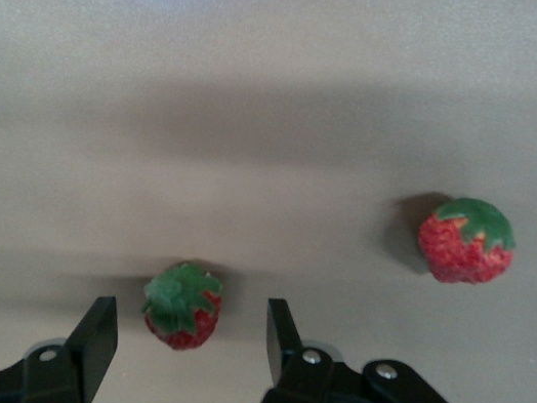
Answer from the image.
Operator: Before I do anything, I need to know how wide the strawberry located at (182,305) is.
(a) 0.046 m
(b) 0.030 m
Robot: (b) 0.030 m
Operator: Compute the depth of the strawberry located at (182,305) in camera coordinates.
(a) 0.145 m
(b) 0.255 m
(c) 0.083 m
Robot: (a) 0.145 m
